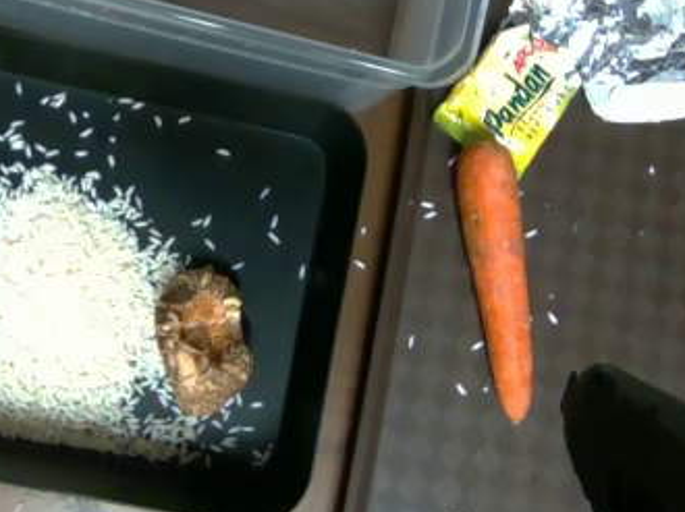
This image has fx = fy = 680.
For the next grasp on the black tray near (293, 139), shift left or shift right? I'm going with right.
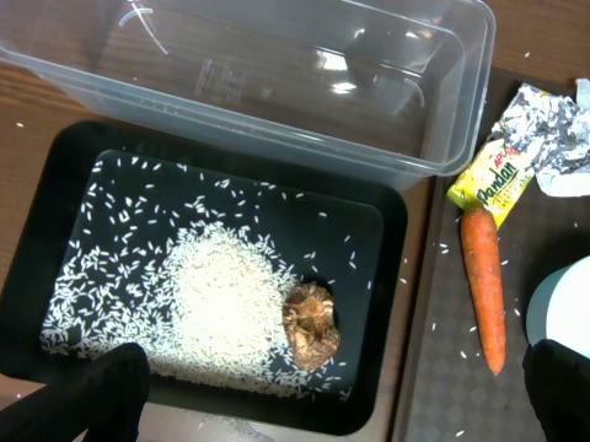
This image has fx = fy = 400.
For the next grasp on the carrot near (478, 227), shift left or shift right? I'm going with right.
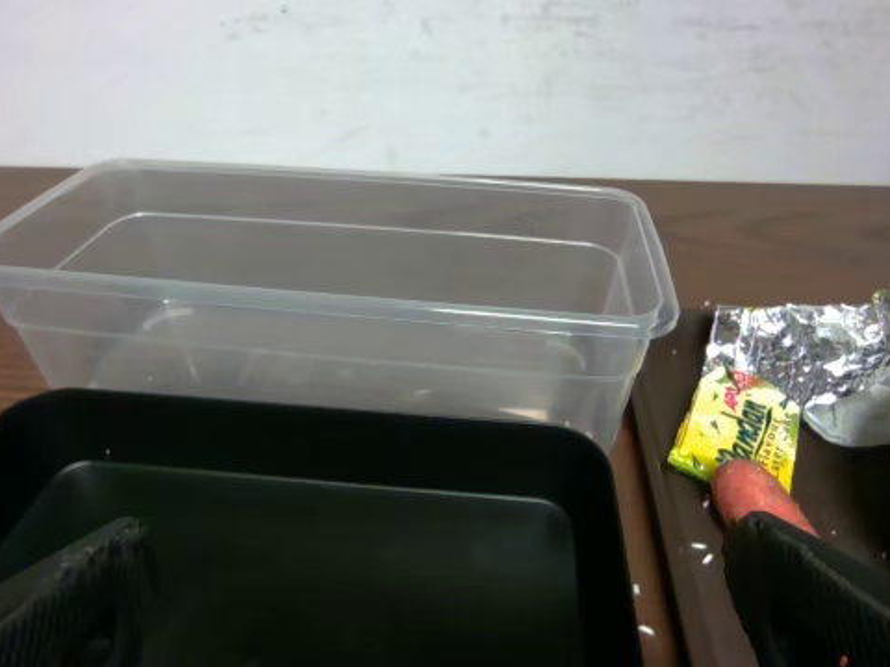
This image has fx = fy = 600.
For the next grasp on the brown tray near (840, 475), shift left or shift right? I'm going with right.
